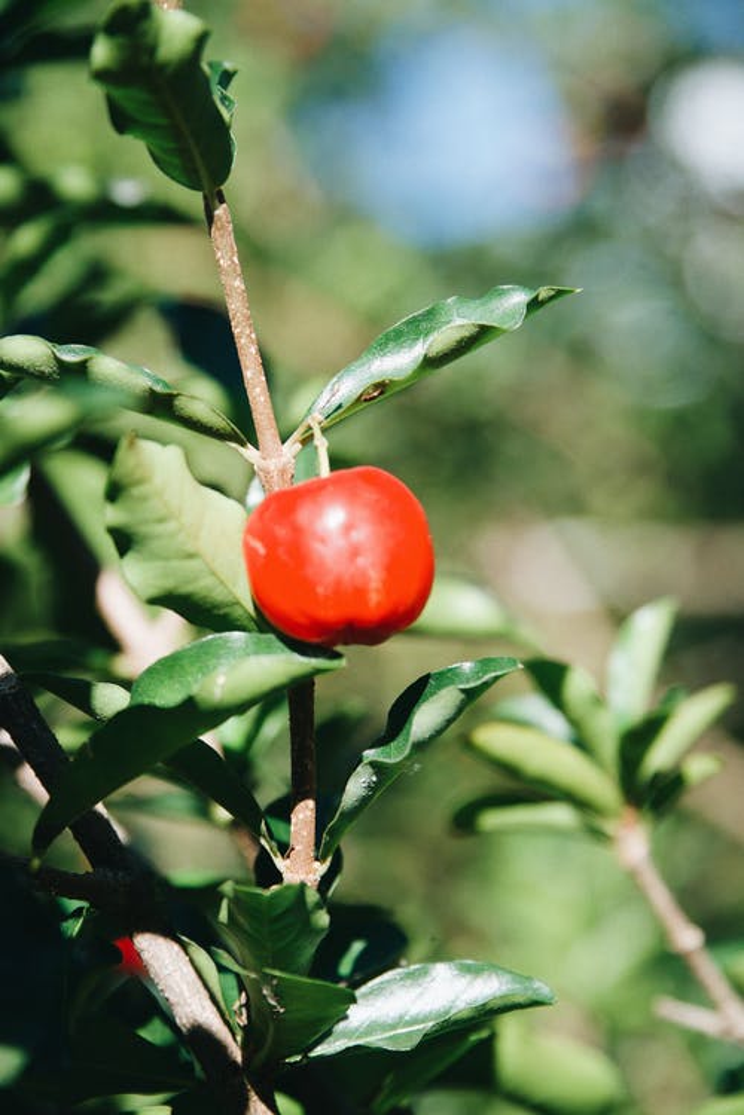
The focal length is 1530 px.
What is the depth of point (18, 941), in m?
0.223
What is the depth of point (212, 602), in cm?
18.2
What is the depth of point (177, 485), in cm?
17.6
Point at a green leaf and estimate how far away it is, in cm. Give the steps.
Pixel: (174, 715)
Endpoints: (34, 834), (284, 644)
Apparent size = √((284 - 34)² + (834 - 644)²) = 314 px
Actual size ≈ 3.5 cm
Depth = focal length · actual size / apparent size = 1530 · 3.5 / 314 = 17.1 cm
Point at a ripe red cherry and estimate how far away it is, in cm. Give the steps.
Pixel: (341, 558)
Endpoints: (247, 570), (430, 546)
Apparent size = √((430 - 247)² + (570 - 546)²) = 185 px
Actual size ≈ 2.1 cm
Depth = focal length · actual size / apparent size = 1530 · 2.1 / 185 = 17.4 cm
